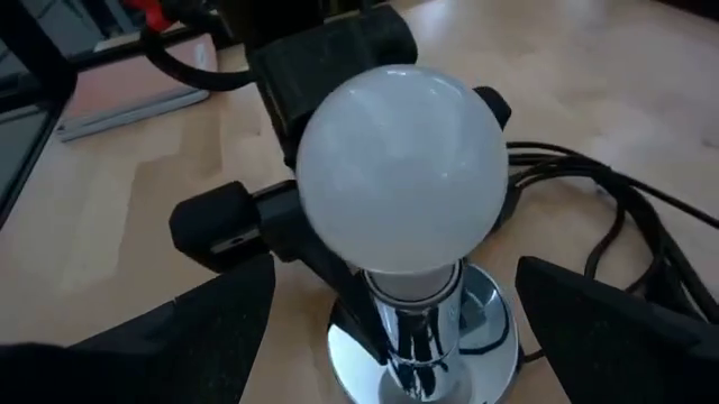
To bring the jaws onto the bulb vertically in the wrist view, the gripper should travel 3.6 centimetres up.
